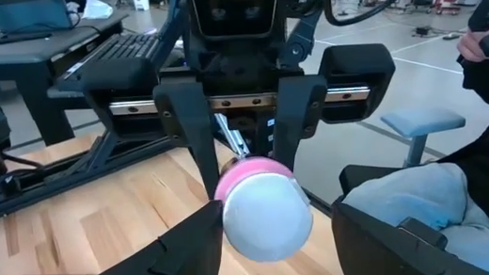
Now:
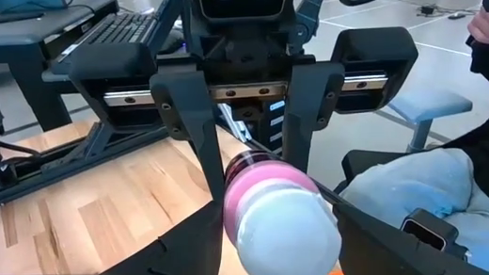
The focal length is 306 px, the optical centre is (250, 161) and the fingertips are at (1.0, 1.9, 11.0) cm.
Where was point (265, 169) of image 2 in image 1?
[254, 162]
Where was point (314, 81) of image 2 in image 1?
[299, 91]
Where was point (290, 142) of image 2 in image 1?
[278, 146]
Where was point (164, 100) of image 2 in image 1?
[165, 108]
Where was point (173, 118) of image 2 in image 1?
[173, 125]
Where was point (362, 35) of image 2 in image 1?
[344, 51]
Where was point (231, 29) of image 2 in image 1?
[227, 46]
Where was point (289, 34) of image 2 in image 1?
[278, 50]
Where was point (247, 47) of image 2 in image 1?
[240, 62]
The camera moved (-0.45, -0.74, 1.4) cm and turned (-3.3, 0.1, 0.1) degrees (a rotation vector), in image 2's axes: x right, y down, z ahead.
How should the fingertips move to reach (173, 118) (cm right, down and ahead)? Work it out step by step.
Same point in image 1: (173, 125)
Lens distortion: small, but there's too little parallax to triangulate reliably
Depth by eye ~ 17.4 cm
Right of the camera = (x - centre x) * depth / focal length = (173 - 250) * 17.4 / 306 = -4.4 cm
Down from the camera = (y - centre y) * depth / focal length = (118 - 161) * 17.4 / 306 = -2.4 cm
Offset = (right, down, depth) - fingertips = (-4.4, -2.4, 17.4) - (1.0, 1.9, 11.0) = (-5.4, -4.3, 6.4) cm
If I closed now, would that point be between the fingertips? no
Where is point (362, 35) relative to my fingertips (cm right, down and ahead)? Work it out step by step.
Same point in image 1: (344, 51)
Lens distortion: small
Without the rotation = (344, 51) rotated by (3.3, -0.1, -0.1) degrees = (345, 31)
Shift in x = 345 - 362 = -17 px
Pixels from centre = 345 - 250 = 95 px
Depth = (focal length * move right - pixels from centre * move ahead) / shift = (306 * (-0.45) - 95 * 1.4) / (-17) = (-137.7 - 133) / (-17) = -270.7 / (-17) = 15.9 cm
Right of the camera = (x - centre x) * depth / focal length = (362 - 250) * 15.9 / 306 = 5.8 cm
Down from the camera = (y - centre y) * depth / focal length = (35 - 161) * 15.9 / 306 = -6.5 cm
Offset = (right, down, depth) - fingertips = (5.8, -6.5, 15.9) - (1.0, 1.9, 11.0) = (4.8, -8.4, 4.9) cm
If I closed now, would that point be between the fingertips? no
